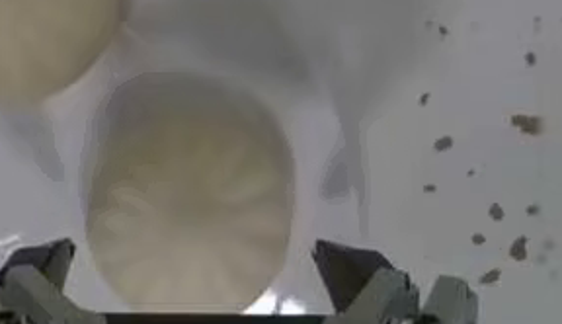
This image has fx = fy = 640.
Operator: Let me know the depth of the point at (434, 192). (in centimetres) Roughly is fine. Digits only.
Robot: 30
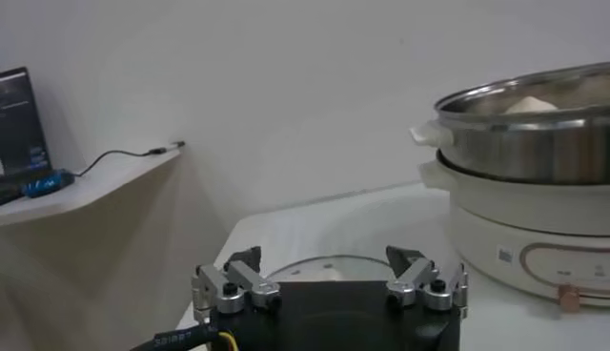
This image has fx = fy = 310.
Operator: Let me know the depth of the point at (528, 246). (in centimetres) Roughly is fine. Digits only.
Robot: 33
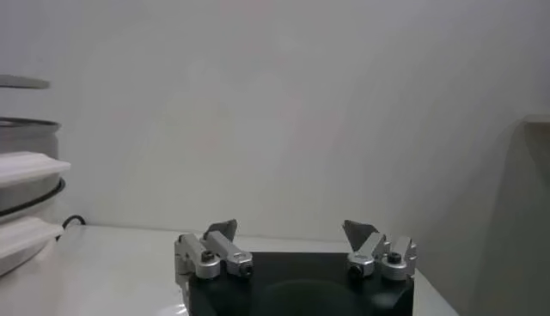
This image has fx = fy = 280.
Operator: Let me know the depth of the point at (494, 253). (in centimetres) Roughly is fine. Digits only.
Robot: 61
